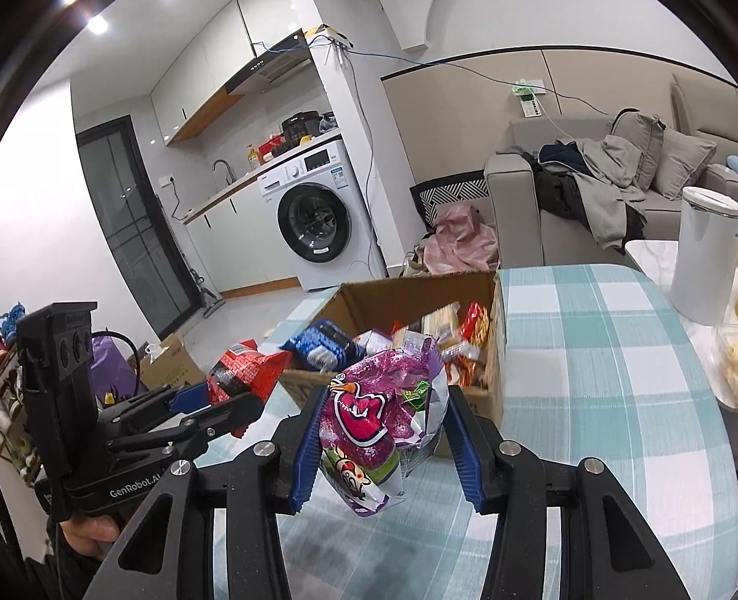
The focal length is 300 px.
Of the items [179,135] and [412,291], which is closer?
[412,291]

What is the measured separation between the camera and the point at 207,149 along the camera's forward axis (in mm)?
2512

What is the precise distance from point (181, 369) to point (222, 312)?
1.24 metres

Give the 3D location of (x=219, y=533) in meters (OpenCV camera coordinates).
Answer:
(-0.179, 0.261, 0.223)

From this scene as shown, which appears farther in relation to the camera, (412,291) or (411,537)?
(412,291)

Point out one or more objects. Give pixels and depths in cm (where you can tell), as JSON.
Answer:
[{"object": "white cylinder bin", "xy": [705, 258]}, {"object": "purple bag", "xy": [382, 416], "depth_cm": 9.8}]

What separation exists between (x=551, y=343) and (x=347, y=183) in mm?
1506

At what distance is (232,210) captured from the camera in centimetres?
212.0

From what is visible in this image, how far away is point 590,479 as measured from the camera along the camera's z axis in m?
0.05

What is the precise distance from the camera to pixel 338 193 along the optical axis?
5.366 ft

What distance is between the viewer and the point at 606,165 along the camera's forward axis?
90.0 centimetres

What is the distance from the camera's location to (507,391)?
28.5 cm

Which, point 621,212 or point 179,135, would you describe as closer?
point 621,212

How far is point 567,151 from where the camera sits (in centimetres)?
105.6

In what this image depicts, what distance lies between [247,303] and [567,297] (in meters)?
2.50

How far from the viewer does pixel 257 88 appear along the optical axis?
1.88m

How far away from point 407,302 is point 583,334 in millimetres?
240

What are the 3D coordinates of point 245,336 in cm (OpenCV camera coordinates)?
(-86.0, 24.1, 189.5)
